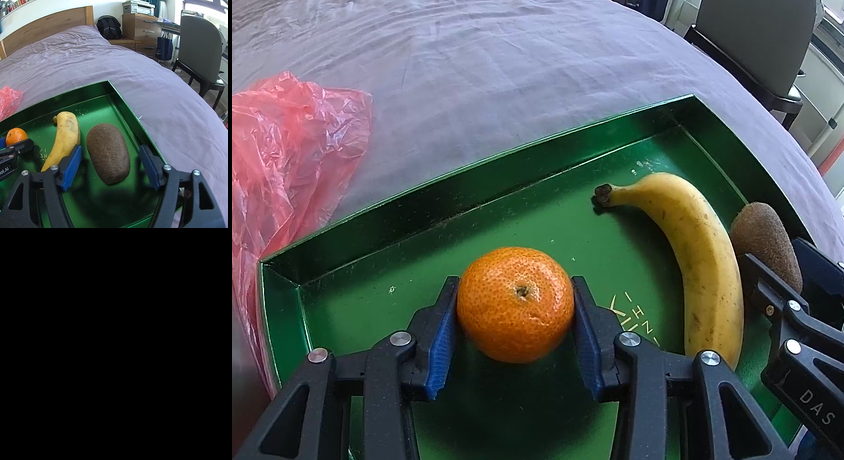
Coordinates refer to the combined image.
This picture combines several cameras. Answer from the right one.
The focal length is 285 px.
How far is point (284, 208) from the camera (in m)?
0.123
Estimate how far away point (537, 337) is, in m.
0.088
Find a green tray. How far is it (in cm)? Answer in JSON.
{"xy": [465, 176], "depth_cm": 13.1}
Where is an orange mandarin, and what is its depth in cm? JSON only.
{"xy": [515, 304], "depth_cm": 8.9}
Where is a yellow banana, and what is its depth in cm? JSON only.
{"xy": [706, 255], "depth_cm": 11.1}
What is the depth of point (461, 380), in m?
0.107
